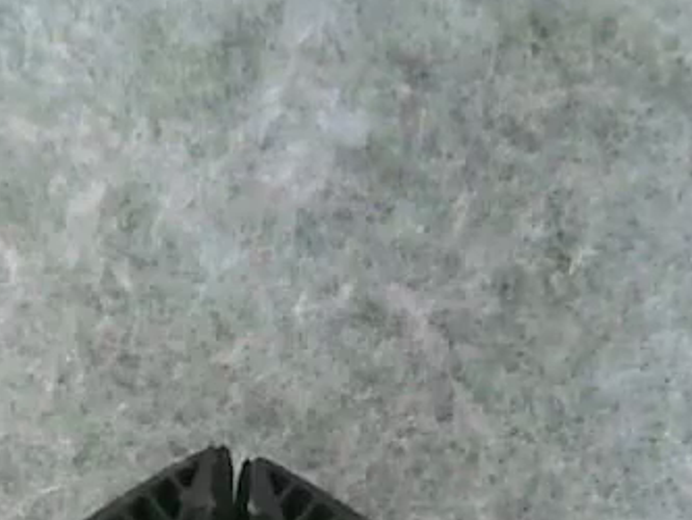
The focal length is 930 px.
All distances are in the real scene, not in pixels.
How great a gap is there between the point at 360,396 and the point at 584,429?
0.120 feet

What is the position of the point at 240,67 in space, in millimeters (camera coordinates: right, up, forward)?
(-15, 28, 138)

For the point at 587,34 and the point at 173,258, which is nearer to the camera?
the point at 173,258

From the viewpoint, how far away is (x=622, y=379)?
14.9 cm

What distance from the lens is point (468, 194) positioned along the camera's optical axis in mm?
145

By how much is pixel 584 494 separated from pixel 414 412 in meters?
0.031

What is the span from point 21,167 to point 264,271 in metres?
0.036

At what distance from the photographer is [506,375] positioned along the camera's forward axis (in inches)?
5.64

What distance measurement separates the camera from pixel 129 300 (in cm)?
12.9

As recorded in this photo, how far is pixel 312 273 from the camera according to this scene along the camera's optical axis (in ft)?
0.449

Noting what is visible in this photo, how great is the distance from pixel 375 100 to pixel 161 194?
0.116 feet

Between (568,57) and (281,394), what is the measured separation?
70 millimetres

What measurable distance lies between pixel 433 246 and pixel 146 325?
44mm

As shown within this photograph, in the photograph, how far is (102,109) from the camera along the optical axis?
0.432ft

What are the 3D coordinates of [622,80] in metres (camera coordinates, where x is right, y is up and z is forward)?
(0.044, 0.028, 0.154)

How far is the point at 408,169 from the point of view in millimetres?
143

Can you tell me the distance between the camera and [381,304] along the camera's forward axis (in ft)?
0.456

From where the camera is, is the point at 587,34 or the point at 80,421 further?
the point at 587,34

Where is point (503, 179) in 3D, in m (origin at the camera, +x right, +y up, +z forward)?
(0.024, 0.012, 0.147)

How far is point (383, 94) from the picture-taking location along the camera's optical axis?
0.470 ft
